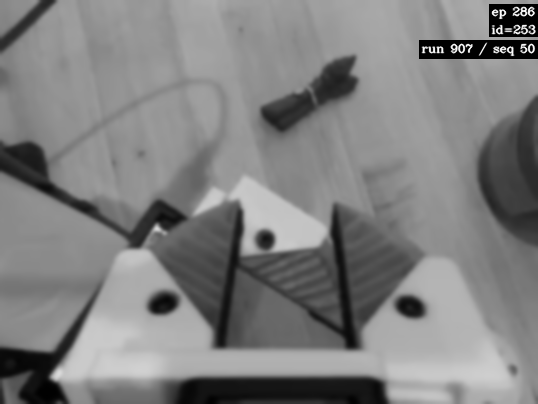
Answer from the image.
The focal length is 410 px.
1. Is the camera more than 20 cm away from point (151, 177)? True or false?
True.
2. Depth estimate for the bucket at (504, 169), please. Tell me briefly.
Looks like 34.5 cm.
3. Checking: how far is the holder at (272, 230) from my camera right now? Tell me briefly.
Looks like 20.8 cm.
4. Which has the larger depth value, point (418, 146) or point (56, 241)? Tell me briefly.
Point (418, 146) sits farther back.
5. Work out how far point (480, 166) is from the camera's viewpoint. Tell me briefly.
That's 40.0 cm.
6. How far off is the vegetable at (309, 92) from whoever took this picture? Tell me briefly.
39.1 cm, roughly.
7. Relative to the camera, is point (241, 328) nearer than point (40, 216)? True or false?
False.
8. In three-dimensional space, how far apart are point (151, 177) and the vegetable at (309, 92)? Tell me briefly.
My estimate is 17.3 cm.
